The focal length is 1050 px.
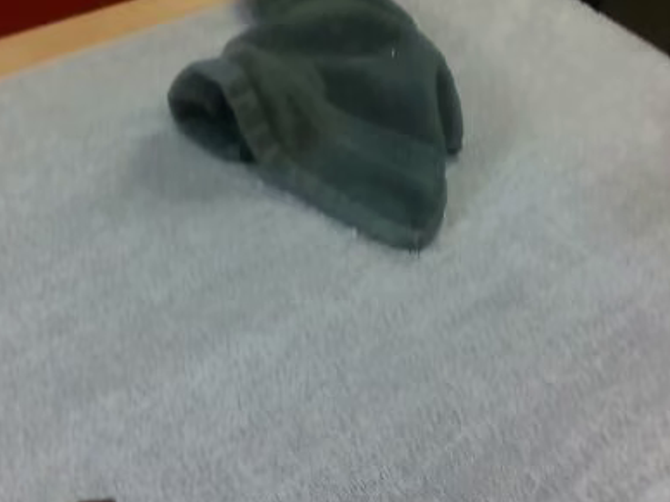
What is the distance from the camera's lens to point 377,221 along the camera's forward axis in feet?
1.78

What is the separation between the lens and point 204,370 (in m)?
0.49

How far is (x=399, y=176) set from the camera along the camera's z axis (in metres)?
0.54

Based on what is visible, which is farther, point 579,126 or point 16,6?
point 16,6

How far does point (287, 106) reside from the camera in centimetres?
55.2

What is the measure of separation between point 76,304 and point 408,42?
220mm

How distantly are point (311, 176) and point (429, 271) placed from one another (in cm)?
8.1

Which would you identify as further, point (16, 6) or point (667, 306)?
point (16, 6)

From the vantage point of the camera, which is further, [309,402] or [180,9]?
[180,9]

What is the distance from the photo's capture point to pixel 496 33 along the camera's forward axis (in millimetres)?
713

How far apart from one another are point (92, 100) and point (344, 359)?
22.4cm

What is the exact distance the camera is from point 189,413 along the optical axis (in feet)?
1.55

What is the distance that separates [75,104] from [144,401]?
0.21 metres

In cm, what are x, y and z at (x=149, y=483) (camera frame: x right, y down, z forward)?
(-7.7, 9.7, 44.6)

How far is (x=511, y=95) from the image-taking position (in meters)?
0.67

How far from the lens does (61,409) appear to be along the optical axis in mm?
465

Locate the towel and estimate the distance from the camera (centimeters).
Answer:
(335, 114), 56.4 centimeters

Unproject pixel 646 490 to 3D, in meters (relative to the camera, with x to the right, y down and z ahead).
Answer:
(0.141, 0.109, 0.475)
